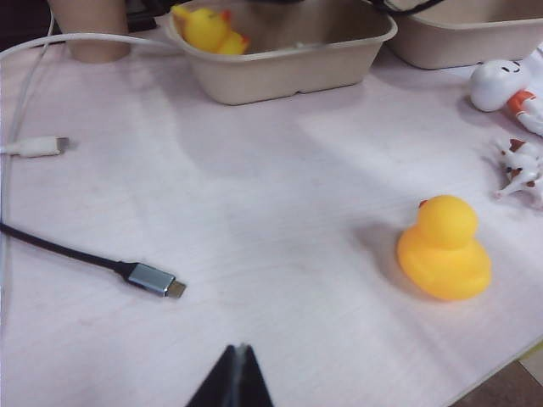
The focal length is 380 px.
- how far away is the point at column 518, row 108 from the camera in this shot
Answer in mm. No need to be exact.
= 309
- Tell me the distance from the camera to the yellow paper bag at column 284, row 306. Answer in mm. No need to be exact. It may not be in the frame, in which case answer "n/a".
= n/a
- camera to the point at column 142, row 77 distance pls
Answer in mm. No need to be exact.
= 335
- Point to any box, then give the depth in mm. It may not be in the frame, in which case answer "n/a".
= column 280, row 80, 305 millimetres
